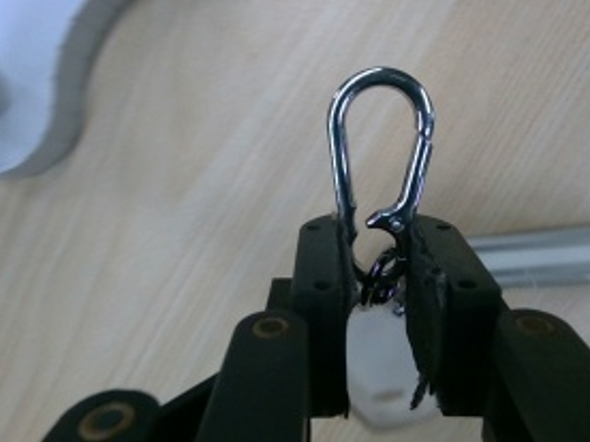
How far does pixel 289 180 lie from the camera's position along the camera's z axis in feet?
0.559

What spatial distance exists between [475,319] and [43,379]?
0.604ft

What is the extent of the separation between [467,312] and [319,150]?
0.340 feet

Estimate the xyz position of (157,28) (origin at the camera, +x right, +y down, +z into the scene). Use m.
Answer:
(-0.049, -0.070, 0.173)

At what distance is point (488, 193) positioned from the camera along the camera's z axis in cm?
15.9

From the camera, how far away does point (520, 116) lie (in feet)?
0.507

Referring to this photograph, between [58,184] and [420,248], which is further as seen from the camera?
[58,184]

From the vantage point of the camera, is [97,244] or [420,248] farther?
[97,244]

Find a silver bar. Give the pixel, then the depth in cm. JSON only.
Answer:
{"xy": [556, 255], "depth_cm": 15.6}

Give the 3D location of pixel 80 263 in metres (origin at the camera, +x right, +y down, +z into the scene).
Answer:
(-0.082, 0.017, 0.187)

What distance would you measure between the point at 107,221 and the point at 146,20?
2.98 inches

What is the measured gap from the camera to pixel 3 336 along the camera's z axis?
0.197 metres

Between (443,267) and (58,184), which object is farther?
(58,184)

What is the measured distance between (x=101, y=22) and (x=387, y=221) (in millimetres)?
128

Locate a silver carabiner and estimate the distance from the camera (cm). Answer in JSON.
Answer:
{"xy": [381, 144], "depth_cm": 16.3}

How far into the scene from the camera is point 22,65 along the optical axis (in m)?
0.168

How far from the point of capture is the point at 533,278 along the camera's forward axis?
0.158 meters

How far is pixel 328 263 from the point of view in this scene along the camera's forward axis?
88mm

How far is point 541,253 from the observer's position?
0.157m
